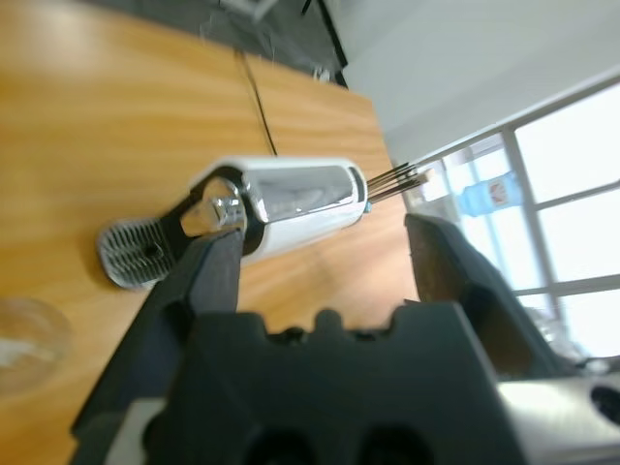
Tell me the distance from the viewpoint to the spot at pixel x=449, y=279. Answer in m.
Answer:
0.087m
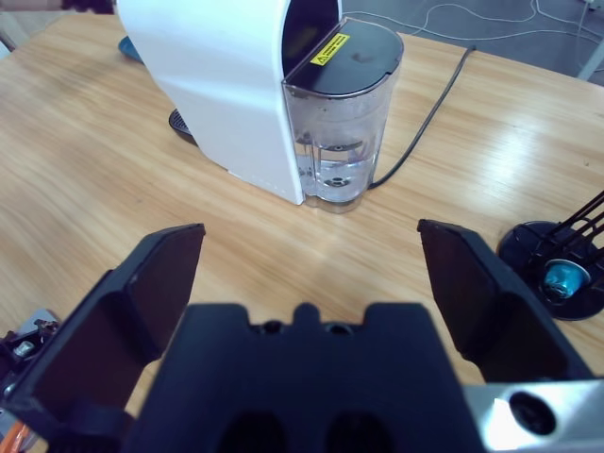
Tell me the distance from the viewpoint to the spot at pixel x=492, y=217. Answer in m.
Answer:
0.332m
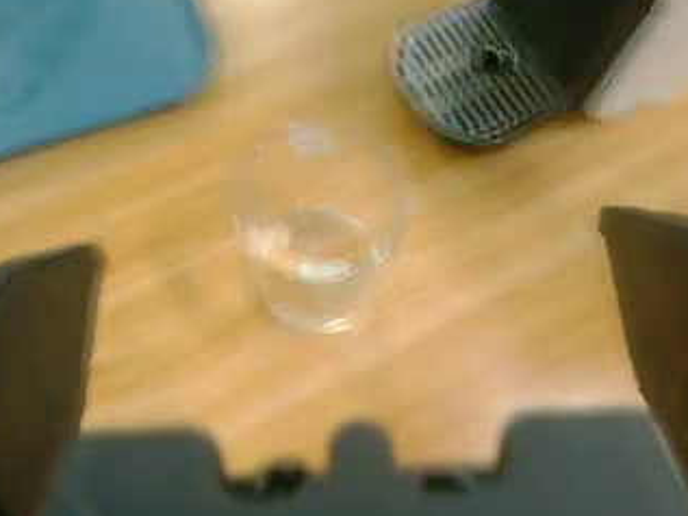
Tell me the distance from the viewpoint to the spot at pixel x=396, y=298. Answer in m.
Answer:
0.333m
